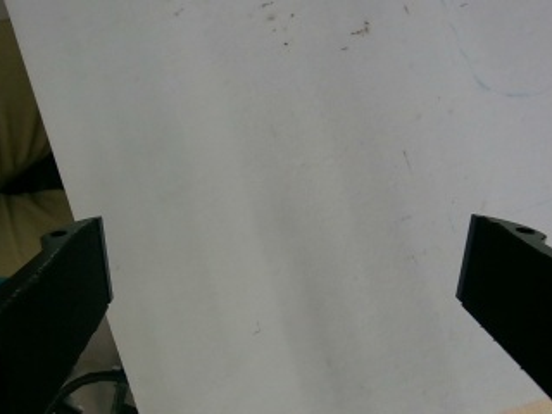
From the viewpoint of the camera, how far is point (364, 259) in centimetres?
26.9

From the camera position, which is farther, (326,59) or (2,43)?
(2,43)

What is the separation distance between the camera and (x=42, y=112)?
267 millimetres

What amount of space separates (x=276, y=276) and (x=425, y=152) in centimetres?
13.6

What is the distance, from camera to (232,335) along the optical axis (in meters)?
0.27

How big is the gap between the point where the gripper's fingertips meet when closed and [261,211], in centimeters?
15.6

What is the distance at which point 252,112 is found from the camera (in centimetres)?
27.0

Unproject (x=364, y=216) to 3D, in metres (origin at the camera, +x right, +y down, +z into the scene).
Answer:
(0.061, 0.007, 0.270)

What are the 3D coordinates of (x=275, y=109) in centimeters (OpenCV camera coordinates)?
(-0.1, -7.0, 27.0)

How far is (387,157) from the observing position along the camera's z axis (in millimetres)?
271

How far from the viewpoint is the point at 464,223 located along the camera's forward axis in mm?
271

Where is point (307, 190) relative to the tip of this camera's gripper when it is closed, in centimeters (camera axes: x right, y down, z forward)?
(2.3, -1.8, 15.6)

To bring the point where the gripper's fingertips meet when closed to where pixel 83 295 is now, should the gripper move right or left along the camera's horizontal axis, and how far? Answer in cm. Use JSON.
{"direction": "left", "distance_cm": 4.2}

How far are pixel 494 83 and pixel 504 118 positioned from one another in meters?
0.03

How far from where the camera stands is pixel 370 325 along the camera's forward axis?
0.878 ft

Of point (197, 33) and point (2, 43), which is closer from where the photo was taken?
point (197, 33)

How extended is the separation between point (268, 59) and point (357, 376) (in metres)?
0.23

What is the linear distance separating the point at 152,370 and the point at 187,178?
0.14 metres

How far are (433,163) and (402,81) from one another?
6.1 centimetres

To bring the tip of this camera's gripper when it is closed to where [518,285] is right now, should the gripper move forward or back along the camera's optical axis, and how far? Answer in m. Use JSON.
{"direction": "back", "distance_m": 0.029}

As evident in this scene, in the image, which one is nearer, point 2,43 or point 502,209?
point 502,209

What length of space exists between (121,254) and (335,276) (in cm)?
15.4

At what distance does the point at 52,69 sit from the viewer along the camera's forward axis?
0.882 ft

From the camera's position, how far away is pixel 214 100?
270mm

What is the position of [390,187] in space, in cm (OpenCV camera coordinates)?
(8.0, -1.4, 27.1)
